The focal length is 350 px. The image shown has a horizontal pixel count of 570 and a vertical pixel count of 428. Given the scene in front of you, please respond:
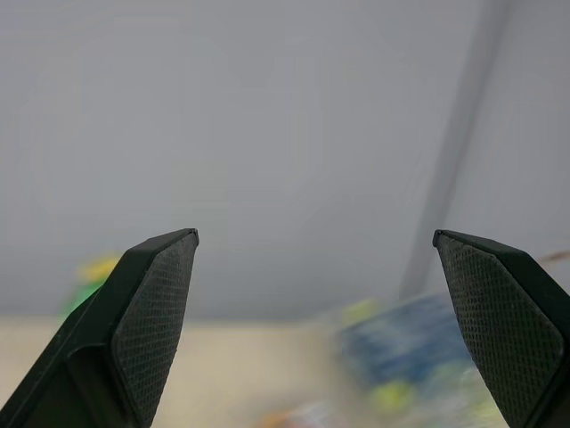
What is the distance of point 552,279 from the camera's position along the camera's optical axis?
0.224 feet

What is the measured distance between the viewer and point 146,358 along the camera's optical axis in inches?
2.68

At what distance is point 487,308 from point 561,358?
0.81 inches

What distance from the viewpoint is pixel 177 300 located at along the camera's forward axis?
8.8 cm

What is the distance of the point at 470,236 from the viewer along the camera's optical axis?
0.095 meters

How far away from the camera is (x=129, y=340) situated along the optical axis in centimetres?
6.2

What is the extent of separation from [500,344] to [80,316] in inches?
3.26

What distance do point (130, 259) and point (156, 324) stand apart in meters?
0.015

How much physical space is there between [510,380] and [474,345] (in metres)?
0.014

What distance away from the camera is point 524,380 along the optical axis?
0.066m

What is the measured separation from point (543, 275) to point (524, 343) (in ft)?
0.047

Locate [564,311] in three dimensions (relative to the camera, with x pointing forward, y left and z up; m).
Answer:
(0.061, -0.049, -0.017)

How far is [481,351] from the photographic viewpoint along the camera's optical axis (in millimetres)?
80

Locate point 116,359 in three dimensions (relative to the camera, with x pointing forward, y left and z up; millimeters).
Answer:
(58, 28, -24)

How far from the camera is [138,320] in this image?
6.5 cm

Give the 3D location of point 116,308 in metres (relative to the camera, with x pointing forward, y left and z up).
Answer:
(0.061, 0.029, -0.016)

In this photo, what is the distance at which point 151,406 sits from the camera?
0.230 ft
